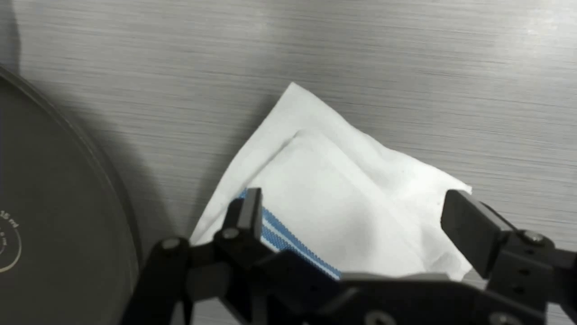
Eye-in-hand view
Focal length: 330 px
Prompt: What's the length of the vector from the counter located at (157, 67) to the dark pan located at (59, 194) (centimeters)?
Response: 13.4

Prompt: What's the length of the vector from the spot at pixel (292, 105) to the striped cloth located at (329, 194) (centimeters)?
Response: 6.3

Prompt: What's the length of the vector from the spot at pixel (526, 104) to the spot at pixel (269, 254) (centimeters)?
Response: 21.8

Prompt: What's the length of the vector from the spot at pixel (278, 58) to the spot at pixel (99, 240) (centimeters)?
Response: 20.6

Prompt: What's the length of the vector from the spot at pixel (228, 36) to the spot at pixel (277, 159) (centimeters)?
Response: 9.7

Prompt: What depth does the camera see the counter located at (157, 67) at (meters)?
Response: 0.246

